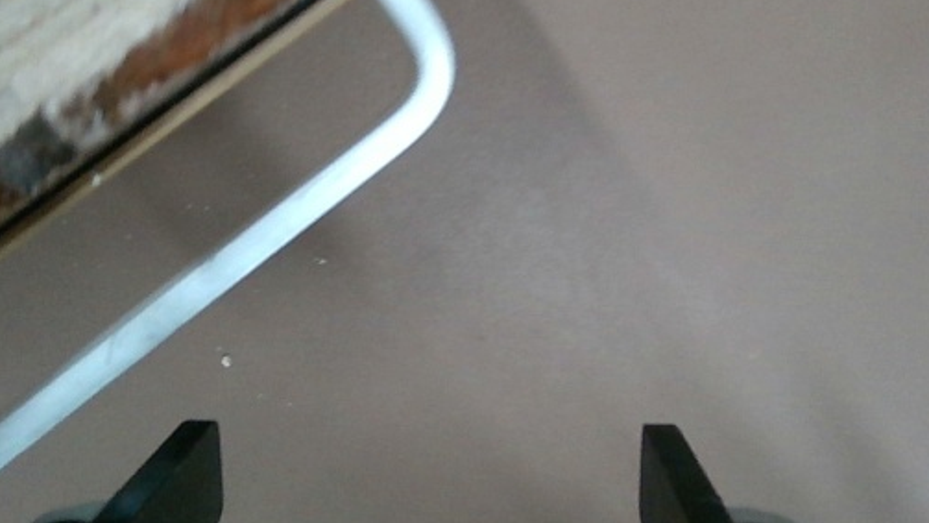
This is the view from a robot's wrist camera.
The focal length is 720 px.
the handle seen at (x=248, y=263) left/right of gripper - left
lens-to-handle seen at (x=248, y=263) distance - 0.280 metres
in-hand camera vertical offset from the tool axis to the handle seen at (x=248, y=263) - up: 0.025 metres
